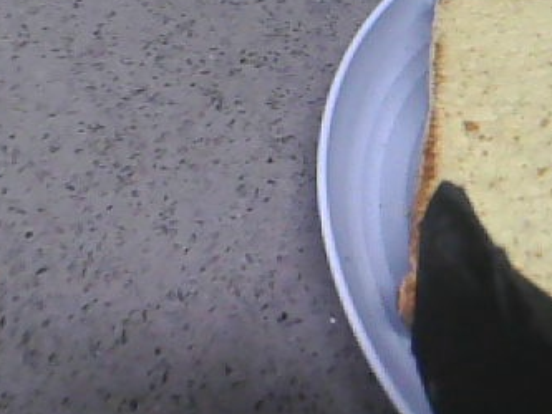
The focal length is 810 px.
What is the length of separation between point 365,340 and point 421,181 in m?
0.048

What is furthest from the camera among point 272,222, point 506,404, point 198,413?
point 272,222

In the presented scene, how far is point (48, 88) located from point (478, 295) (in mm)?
225

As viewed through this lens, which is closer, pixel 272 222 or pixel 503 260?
pixel 503 260

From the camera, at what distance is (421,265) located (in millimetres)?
119

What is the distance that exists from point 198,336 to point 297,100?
9.3 cm

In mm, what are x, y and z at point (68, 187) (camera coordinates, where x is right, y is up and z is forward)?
(-70, 6, 274)

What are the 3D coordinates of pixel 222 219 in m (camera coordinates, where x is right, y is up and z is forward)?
(-0.018, -0.004, 0.272)

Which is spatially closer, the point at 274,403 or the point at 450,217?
the point at 450,217

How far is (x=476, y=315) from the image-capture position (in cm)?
10.1

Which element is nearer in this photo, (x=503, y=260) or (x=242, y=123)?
(x=503, y=260)

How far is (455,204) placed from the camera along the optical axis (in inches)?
4.29

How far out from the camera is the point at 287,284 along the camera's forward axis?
0.264 meters

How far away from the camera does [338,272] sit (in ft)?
0.759

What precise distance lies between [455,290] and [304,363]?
152 millimetres

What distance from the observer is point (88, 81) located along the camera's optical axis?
0.960 ft

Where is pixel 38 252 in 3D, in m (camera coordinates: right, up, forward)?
(-0.077, -0.015, 0.264)

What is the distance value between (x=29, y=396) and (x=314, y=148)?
0.399 ft

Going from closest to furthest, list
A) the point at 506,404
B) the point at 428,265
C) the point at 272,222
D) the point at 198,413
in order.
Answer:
the point at 506,404 → the point at 428,265 → the point at 198,413 → the point at 272,222

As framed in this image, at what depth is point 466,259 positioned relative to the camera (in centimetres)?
10.4

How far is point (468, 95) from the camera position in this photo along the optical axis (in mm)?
250

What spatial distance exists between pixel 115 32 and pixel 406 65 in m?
0.110

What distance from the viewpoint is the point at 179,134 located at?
0.285 meters
